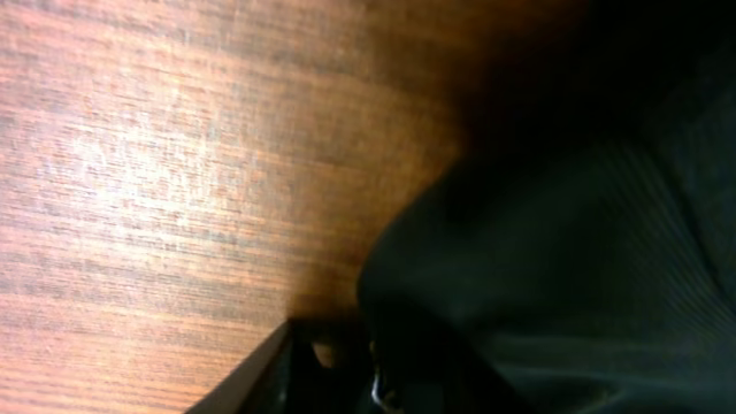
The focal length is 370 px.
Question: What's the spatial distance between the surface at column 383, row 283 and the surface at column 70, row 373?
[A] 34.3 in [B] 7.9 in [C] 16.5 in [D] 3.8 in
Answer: D

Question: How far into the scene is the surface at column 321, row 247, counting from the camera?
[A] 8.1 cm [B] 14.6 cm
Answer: A

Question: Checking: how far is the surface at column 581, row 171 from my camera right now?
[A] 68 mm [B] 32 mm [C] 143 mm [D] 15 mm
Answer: A

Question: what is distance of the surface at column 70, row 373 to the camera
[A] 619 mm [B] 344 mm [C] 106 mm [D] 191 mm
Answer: C

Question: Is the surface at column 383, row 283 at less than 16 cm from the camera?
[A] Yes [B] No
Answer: A

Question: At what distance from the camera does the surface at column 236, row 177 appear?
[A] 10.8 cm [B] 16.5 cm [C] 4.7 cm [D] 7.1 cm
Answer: D

